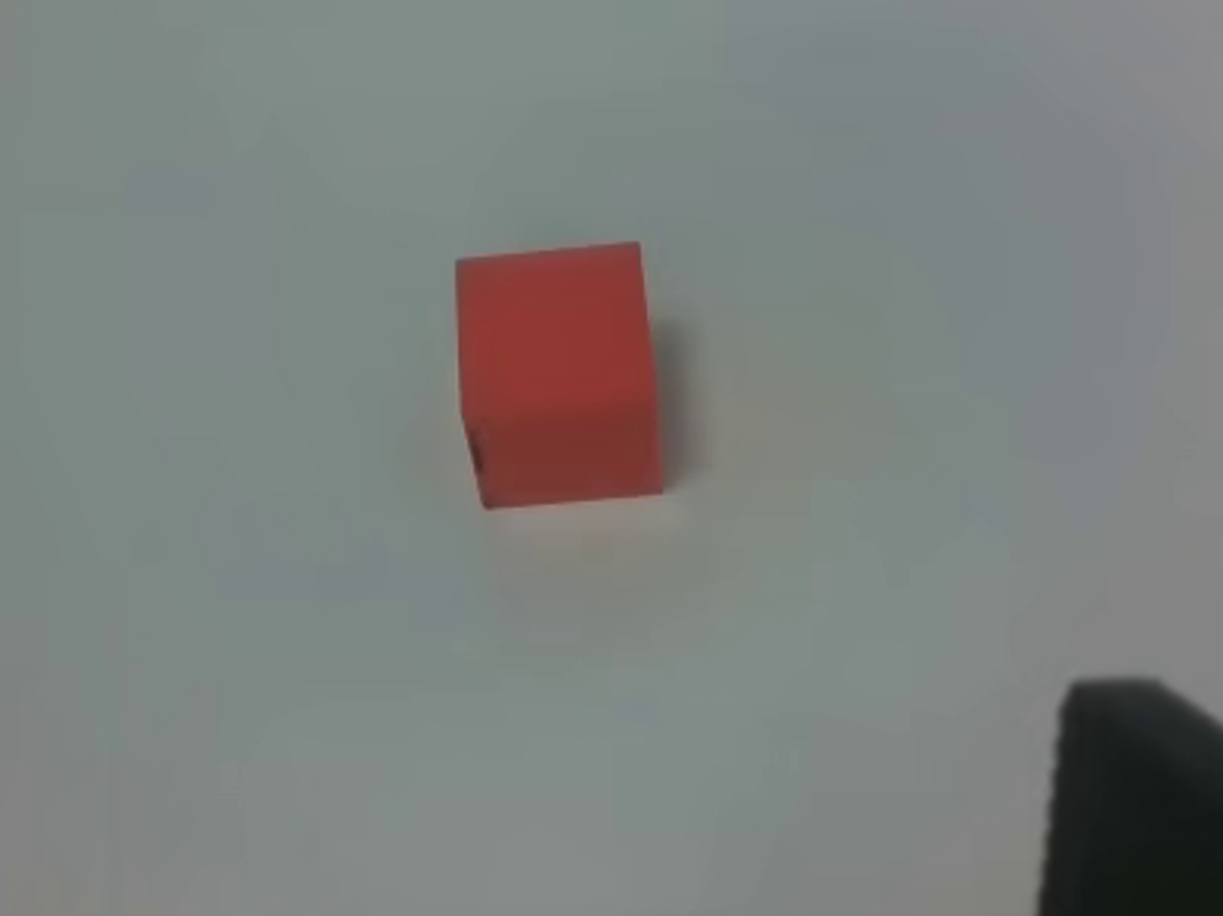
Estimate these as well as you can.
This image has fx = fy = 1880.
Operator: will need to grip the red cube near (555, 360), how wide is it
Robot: Roughly 3.8 cm.
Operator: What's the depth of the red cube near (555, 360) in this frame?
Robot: Estimated at 37.0 cm.
